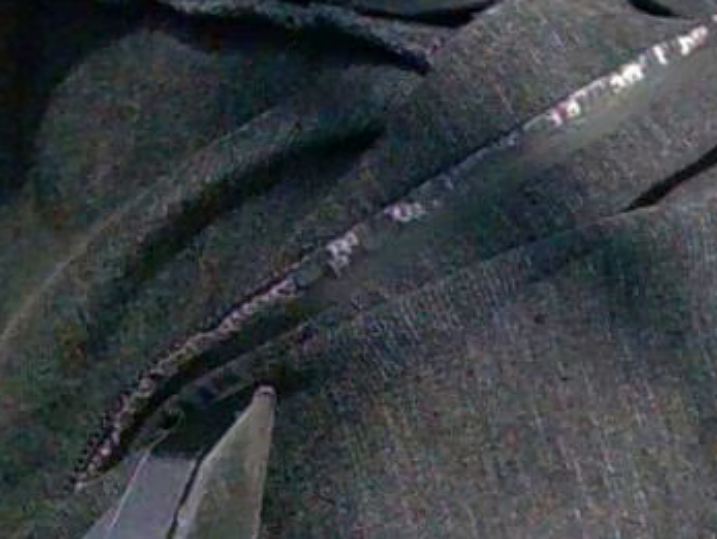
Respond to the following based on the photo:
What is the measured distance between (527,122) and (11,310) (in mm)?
91

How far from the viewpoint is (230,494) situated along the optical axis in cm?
9.0

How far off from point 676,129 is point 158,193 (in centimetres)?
7.2

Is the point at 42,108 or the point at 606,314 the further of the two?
the point at 42,108

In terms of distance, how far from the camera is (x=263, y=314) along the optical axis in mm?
105

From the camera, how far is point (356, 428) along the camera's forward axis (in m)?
0.101

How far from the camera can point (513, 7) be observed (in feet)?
0.380

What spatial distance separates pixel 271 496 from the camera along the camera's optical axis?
101 millimetres

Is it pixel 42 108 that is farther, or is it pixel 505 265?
pixel 42 108

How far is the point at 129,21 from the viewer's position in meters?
0.135

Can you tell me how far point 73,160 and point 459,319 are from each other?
2.99 inches

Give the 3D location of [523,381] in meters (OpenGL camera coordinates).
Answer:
(0.020, -0.013, -0.099)

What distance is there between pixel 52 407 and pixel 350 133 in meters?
0.056

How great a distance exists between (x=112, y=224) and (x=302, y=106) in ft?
0.104

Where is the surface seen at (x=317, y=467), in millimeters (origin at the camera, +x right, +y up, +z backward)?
(-5, -24, -101)

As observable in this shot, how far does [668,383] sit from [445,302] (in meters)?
0.029

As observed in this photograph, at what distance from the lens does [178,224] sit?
121 millimetres

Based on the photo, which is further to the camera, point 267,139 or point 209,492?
point 267,139

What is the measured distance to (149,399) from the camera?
0.364 ft

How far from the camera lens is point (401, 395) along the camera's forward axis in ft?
0.330

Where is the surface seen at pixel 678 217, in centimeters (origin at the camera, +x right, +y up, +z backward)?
(3.9, 0.6, -9.9)
